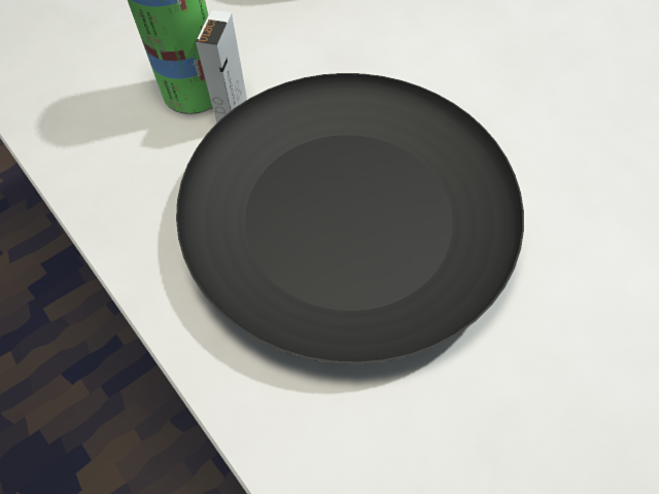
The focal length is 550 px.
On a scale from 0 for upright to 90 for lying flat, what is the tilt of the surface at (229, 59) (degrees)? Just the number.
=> 0
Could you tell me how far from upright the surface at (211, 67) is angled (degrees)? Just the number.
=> 0
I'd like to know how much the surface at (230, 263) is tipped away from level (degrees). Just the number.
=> 20
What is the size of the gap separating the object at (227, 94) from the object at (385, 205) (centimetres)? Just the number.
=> 0.4
